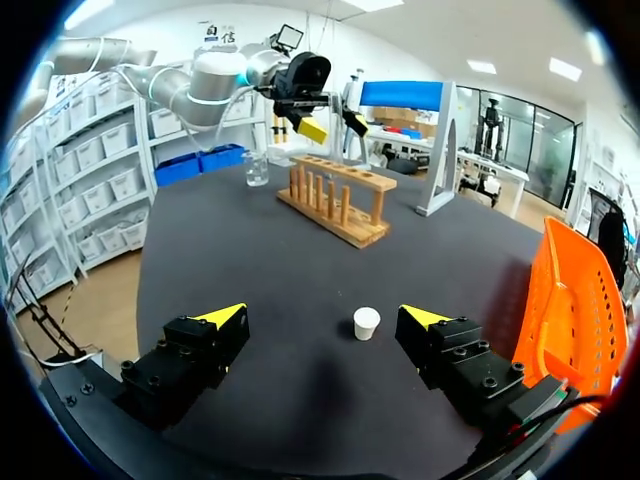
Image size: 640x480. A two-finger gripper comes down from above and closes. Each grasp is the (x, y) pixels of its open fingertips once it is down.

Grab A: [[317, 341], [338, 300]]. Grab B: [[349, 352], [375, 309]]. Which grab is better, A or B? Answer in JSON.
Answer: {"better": "B", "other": "misses"}

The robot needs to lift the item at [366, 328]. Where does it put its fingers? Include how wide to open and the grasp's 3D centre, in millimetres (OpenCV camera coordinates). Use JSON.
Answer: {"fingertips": [[339, 325], [387, 335]], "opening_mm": 44, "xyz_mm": [34, 85, 170]}

